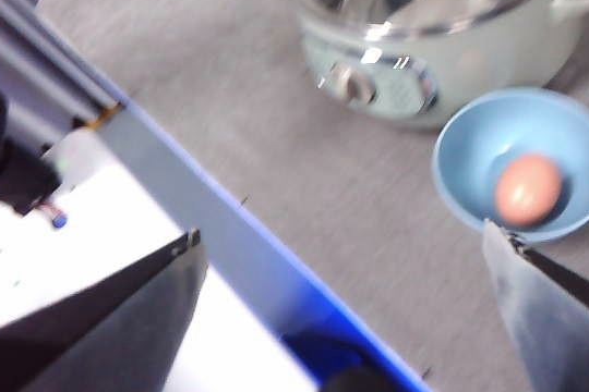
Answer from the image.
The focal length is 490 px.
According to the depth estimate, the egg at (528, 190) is 0.351 m from the camera.
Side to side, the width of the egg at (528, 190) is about 0.042 m.
